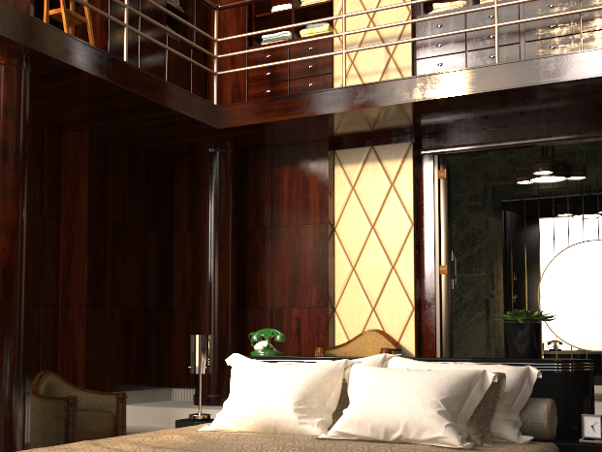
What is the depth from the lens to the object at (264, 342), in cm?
412.9
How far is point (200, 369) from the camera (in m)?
3.952
